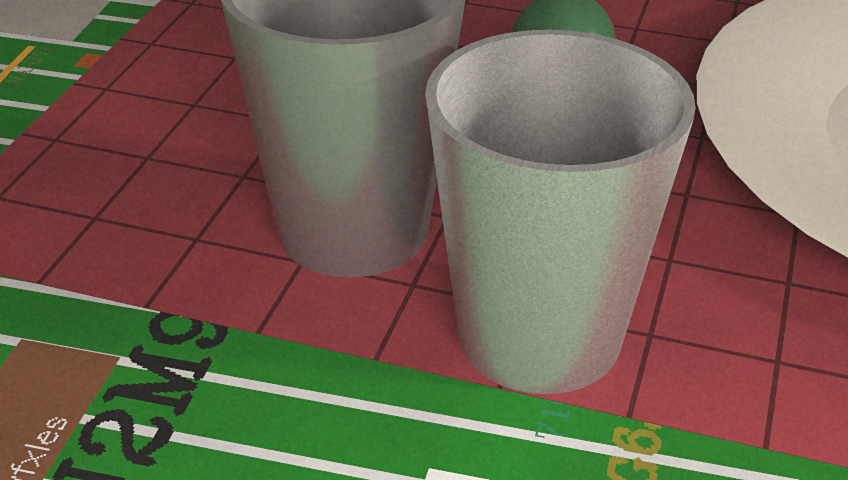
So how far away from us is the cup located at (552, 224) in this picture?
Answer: ~33 centimetres
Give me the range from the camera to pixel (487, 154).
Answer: ~32 centimetres
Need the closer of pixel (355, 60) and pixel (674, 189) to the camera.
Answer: pixel (355, 60)
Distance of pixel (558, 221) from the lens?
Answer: ~33 centimetres
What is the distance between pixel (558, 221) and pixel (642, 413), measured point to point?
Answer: ~8 centimetres
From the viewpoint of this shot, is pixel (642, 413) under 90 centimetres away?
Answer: yep
